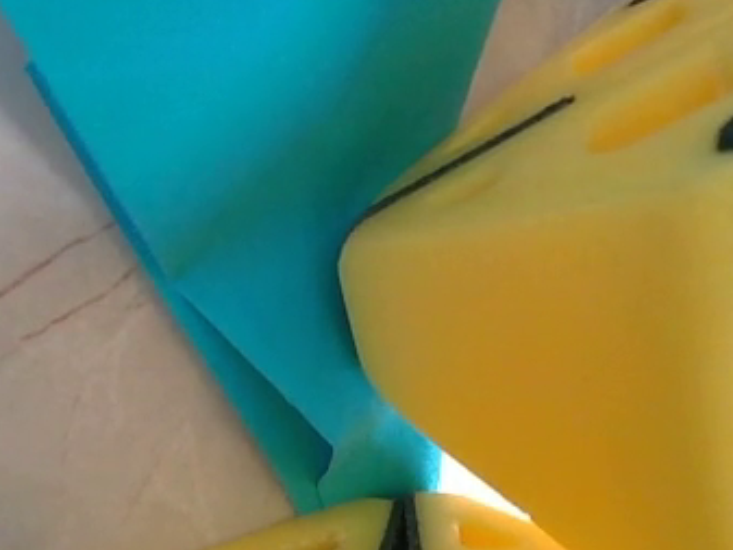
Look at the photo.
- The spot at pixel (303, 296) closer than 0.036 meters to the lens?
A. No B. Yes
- A. No
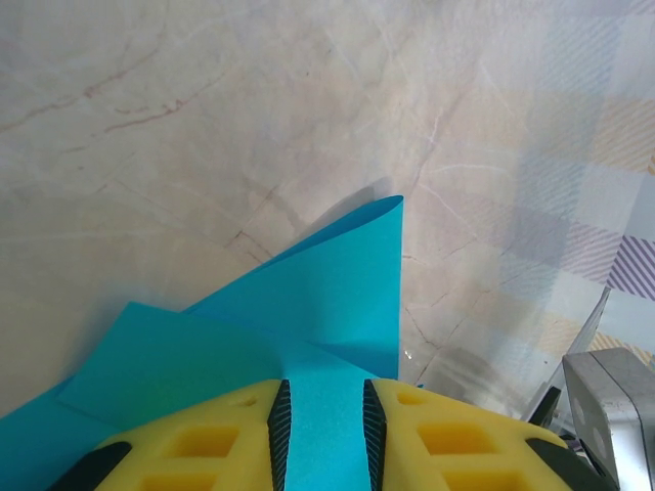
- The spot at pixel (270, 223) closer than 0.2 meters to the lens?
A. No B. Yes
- B. Yes
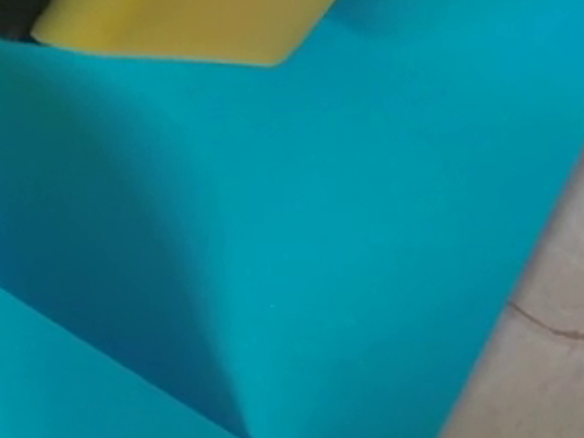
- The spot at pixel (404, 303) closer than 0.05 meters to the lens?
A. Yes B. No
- B. No
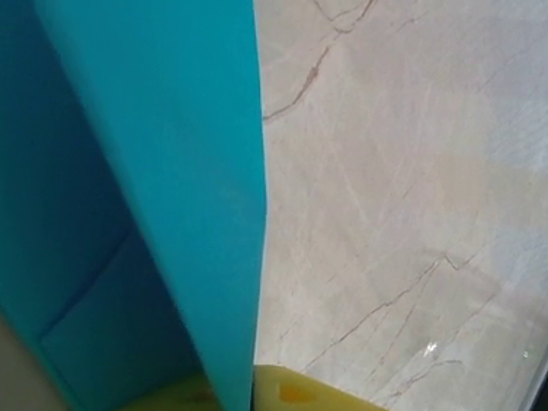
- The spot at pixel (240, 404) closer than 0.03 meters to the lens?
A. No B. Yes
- A. No
